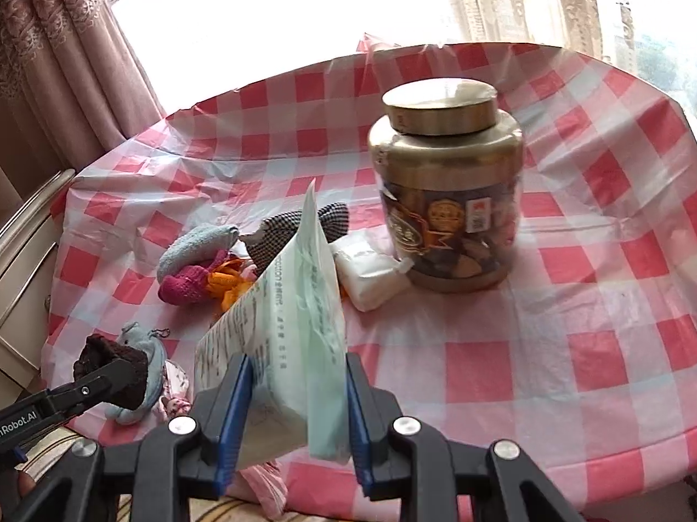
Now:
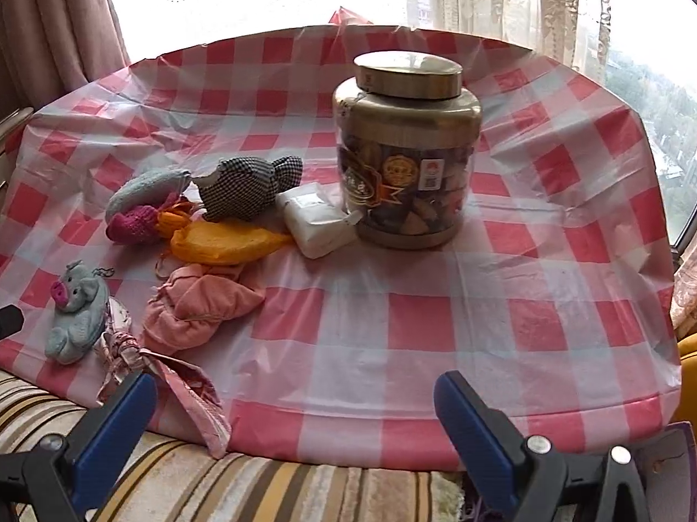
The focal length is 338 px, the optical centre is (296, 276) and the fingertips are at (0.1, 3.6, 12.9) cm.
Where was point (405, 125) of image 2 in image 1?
[446, 167]
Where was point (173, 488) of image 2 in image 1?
out of view
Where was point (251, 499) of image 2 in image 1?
out of view
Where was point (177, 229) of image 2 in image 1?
[228, 289]
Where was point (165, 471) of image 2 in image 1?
out of view
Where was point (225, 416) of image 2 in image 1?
[282, 478]
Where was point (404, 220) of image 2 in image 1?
[456, 263]
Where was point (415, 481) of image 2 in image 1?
out of view
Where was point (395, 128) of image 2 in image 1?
[435, 172]
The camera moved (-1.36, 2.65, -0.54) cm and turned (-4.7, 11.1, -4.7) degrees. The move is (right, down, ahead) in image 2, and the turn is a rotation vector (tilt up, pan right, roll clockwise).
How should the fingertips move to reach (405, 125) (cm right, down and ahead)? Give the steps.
In image 1: (446, 167)
Lens distortion: too large to triangulate
Estimated depth ≈ 23.1 cm
Right of the camera ≈ 8.4 cm
Down from the camera ≈ -11.6 cm
Offset = (right, down, depth) - fingertips = (8.4, -11.6, 23.1) - (0.1, 3.6, 12.9) = (8.3, -15.2, 10.2) cm
Is that point where the fingertips would close? no
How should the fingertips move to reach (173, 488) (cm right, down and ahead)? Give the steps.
In image 1: out of view, so can't triangulate
Estimated depth ≈ 16.0 cm
Right of the camera ≈ -7.3 cm
Down from the camera ≈ 12.4 cm
Offset = (right, down, depth) - fingertips = (-7.3, 12.4, 16.0) - (0.1, 3.6, 12.9) = (-7.4, 8.8, 3.1) cm
Is that point where the fingertips would close? no
